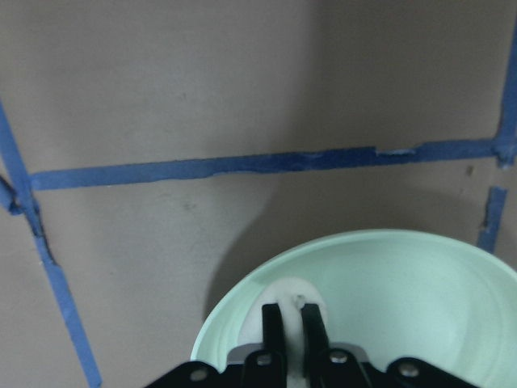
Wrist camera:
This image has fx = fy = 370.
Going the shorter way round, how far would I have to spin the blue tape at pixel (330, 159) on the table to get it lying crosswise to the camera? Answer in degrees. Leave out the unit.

5

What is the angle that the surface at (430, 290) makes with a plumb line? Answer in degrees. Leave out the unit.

78

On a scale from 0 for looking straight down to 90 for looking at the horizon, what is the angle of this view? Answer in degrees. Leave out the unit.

24

